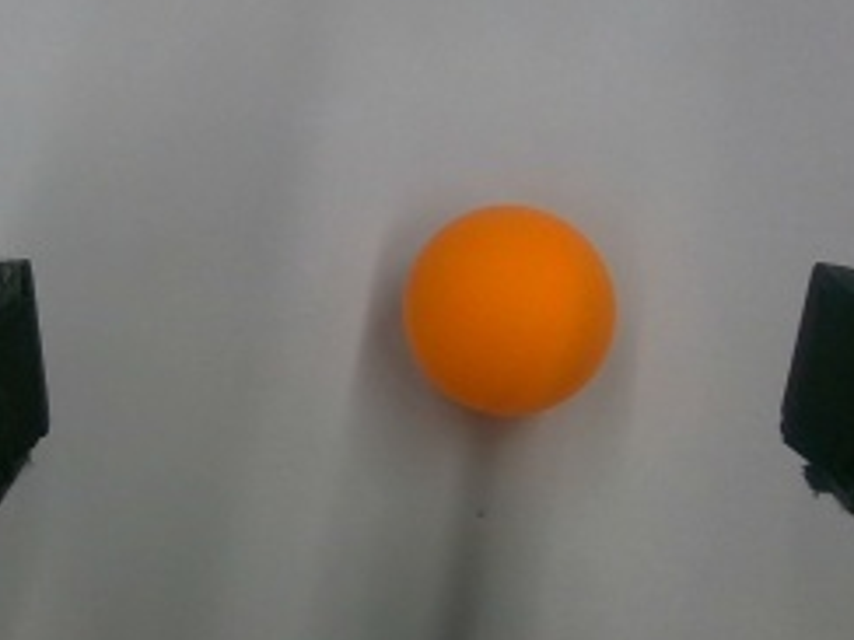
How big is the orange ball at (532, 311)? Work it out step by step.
Actual size: about 3.9 cm
Opposite edges: (404, 311), (614, 311)
Apparent size = 614 - 404 = 210 px
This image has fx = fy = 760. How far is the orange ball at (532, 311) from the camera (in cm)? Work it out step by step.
Distance = focal length * actual size / apparent size = 760 * 3.9 / 210 = 14.1 cm
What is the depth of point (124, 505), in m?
0.173
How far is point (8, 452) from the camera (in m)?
0.077
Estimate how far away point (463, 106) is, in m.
0.189
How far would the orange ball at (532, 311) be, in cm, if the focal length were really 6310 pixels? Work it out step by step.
Distance = focal length * actual size / apparent size = 6310 * 3.9 / 210 = 117.2 cm
